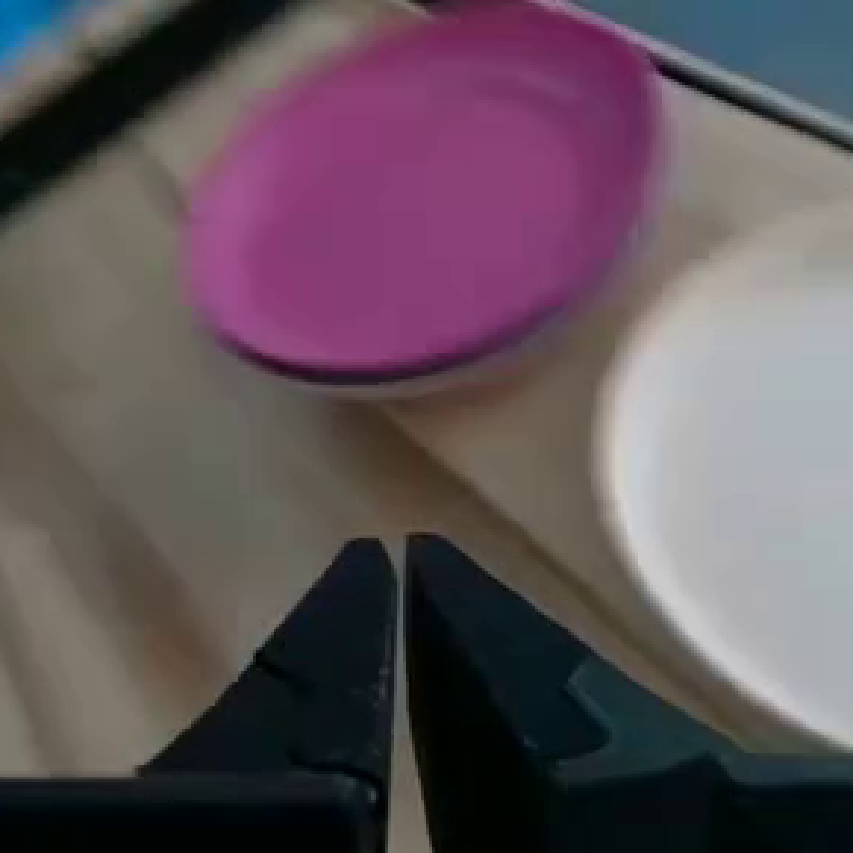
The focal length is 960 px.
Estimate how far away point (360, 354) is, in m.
0.35
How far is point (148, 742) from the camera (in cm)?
37.6
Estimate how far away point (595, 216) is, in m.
0.35
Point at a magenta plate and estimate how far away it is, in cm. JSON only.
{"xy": [430, 177], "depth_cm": 39.8}
